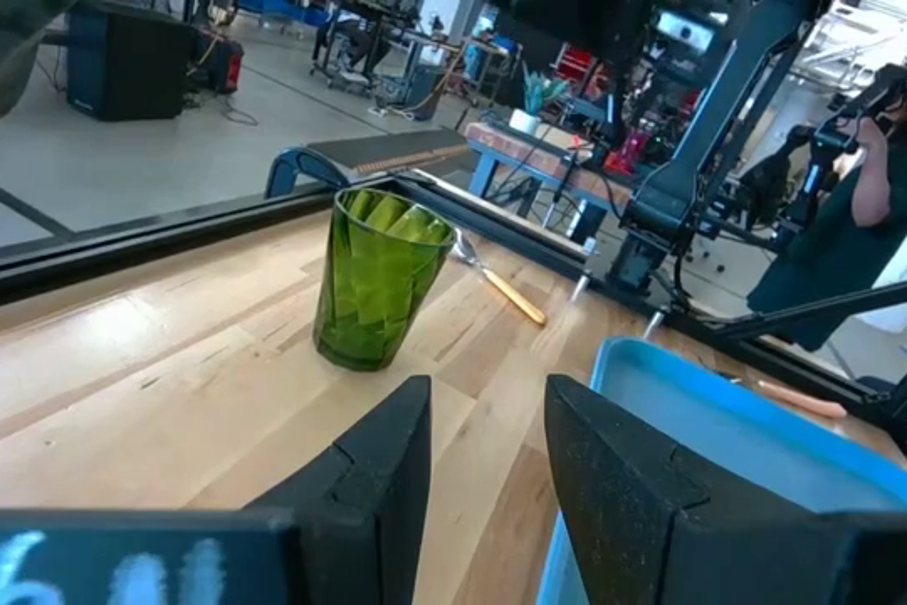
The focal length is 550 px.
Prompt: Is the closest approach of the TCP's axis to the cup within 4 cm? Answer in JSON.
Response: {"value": false}

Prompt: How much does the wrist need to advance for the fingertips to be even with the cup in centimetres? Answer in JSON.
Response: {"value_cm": 25.5}

